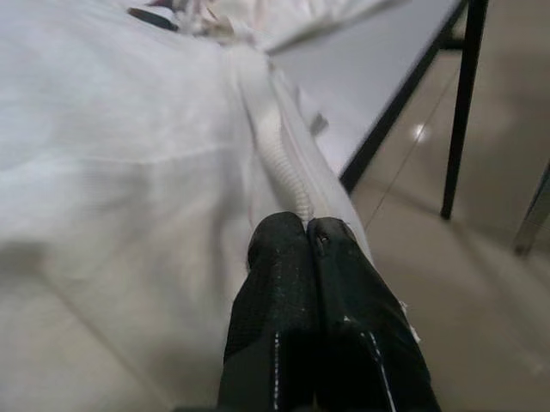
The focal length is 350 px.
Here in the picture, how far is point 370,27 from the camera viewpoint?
0.216 metres

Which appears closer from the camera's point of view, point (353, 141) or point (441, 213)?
point (353, 141)

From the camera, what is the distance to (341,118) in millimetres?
160

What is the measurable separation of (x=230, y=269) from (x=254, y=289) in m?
0.033

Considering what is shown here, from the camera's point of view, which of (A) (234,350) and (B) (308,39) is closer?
(A) (234,350)

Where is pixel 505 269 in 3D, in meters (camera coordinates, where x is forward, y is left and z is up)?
(0.811, -0.543, -0.154)

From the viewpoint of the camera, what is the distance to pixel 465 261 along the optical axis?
2.739ft

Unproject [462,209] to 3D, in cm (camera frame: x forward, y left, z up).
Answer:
(90.8, -49.1, -1.0)

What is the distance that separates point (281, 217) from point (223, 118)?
6.4 centimetres

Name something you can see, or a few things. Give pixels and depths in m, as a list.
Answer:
- white garment (275, 154): 0.119 m

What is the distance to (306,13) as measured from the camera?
0.221 metres

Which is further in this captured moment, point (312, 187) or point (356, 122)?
point (356, 122)

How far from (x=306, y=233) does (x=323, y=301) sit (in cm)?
2.9

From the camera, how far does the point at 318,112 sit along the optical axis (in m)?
0.158

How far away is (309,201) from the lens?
0.106 m

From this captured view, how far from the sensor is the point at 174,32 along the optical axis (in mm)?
234

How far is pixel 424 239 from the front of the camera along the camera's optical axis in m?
0.883

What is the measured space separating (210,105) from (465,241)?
88.4cm
